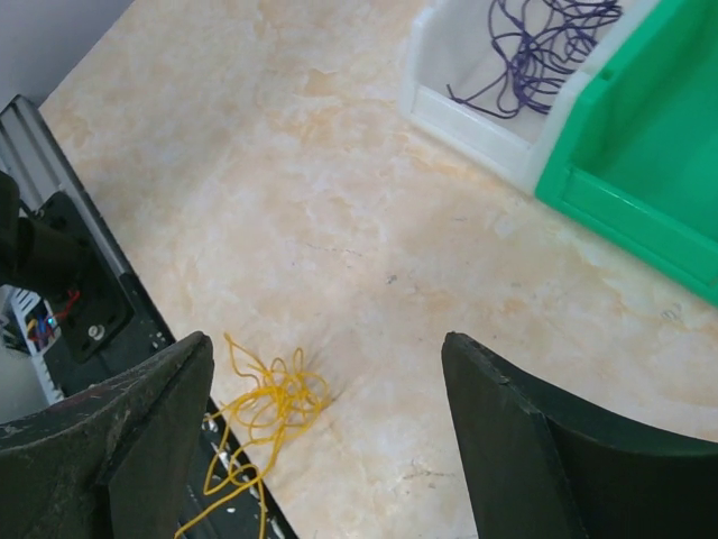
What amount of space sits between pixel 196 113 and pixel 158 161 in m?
0.061

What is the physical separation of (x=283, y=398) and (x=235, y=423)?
45 mm

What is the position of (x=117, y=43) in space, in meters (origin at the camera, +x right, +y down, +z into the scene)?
(-0.292, -0.273, 0.572)

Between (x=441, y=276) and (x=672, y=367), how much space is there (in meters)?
0.144

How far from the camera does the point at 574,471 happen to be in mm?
69

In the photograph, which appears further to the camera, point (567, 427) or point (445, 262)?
point (445, 262)

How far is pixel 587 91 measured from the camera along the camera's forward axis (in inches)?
10.16

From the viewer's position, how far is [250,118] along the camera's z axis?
0.453 meters

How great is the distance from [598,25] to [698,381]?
9.37 inches

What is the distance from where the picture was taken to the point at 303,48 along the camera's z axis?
0.455 meters

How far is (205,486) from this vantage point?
0.353 metres

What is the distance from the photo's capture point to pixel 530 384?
10.0cm

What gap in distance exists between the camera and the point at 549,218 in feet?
1.067

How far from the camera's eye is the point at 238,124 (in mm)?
456

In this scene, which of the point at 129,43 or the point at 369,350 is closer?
the point at 369,350

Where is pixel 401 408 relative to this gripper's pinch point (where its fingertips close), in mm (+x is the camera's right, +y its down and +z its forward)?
(37, 70, 173)

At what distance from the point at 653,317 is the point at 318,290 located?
221 mm

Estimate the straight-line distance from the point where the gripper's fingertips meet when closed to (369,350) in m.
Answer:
0.197

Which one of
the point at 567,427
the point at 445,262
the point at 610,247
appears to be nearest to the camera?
the point at 567,427

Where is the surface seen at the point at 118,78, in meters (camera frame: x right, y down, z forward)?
(-0.280, -0.222, 0.551)

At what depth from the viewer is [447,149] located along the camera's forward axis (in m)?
0.369

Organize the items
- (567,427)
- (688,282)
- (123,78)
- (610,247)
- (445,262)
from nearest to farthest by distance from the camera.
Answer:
(567,427), (688,282), (610,247), (445,262), (123,78)

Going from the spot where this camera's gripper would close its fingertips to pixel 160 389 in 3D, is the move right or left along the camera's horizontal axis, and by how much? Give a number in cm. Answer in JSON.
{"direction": "left", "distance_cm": 3.4}

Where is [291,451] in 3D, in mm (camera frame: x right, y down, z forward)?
(-48, 129, 339)

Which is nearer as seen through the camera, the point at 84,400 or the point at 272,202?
the point at 84,400

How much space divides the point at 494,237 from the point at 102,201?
1.302 feet

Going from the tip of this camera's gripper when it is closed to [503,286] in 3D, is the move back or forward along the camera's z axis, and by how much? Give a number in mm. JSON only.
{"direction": "forward", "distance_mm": 174}
